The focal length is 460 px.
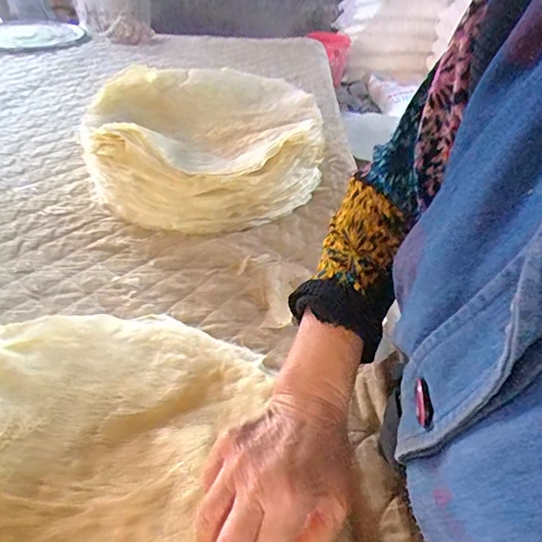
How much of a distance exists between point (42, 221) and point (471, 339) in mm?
624

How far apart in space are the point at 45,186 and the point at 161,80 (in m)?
0.267

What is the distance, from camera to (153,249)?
2.062 feet

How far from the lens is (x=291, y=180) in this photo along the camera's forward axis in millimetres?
682

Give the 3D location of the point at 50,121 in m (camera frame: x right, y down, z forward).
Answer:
(-0.433, -0.294, 0.895)

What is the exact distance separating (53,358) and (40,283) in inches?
6.72

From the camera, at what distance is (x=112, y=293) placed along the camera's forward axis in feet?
1.838

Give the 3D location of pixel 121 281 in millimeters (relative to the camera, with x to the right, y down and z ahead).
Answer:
(-190, 13, 577)

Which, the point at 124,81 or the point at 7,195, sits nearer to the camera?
the point at 7,195

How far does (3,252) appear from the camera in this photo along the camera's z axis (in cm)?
60.5

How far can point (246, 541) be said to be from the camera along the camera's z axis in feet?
0.883

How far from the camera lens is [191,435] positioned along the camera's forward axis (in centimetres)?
39.5

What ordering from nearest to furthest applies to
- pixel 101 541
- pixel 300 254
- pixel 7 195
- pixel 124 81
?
1. pixel 101 541
2. pixel 300 254
3. pixel 7 195
4. pixel 124 81

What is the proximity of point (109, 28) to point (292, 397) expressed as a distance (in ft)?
4.312

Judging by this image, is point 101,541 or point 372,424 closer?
point 101,541

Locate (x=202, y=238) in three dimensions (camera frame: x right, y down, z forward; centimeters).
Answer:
(-9.8, -4.7, 65.4)

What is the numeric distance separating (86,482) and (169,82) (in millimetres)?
668

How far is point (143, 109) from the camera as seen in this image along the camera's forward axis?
0.733m

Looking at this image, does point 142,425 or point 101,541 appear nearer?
point 101,541

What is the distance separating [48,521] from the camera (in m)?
0.327

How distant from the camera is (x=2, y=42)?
110.1cm

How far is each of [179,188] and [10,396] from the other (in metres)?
0.328

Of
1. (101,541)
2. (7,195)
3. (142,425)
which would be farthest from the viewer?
(7,195)
